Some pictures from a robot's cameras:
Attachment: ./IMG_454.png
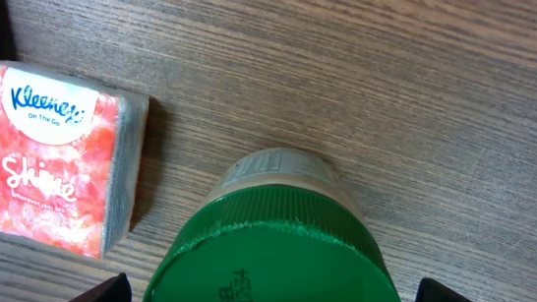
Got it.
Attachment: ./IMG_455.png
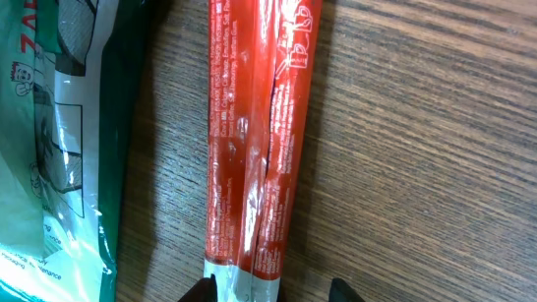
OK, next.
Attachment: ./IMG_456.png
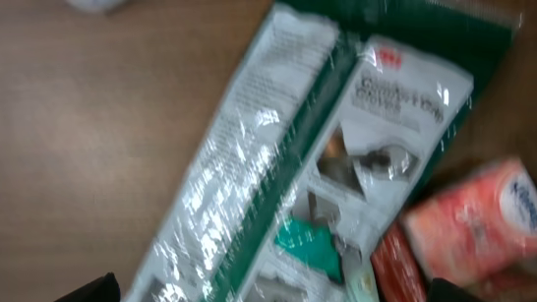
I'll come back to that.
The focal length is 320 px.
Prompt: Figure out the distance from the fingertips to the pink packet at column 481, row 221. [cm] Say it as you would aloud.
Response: Fifteen centimetres

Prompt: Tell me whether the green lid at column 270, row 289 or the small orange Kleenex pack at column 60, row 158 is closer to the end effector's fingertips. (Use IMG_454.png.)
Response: The green lid

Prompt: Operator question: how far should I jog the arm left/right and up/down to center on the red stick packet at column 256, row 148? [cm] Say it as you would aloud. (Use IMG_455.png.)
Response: Left: zero centimetres, up: four centimetres

